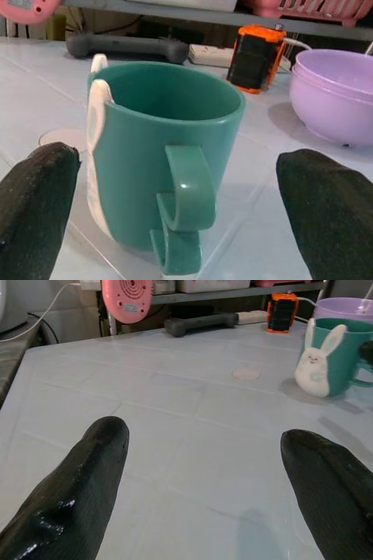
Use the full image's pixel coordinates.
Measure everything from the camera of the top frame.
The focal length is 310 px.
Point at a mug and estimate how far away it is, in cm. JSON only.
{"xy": [161, 135], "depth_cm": 13.0}
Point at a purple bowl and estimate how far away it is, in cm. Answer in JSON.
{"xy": [339, 102], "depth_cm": 30.6}
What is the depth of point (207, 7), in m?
0.587
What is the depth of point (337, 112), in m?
0.315
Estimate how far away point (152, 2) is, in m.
0.575
